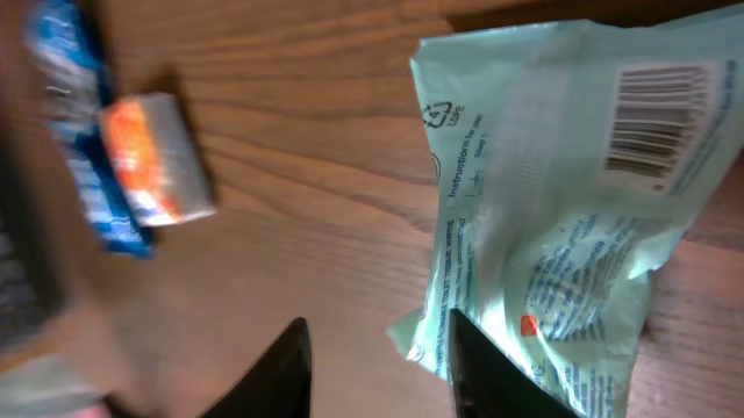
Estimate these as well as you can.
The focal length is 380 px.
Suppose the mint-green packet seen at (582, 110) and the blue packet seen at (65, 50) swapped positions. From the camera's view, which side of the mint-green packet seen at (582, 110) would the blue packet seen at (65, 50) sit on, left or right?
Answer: Right.
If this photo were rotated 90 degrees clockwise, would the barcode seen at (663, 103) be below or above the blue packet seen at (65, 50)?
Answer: Below.
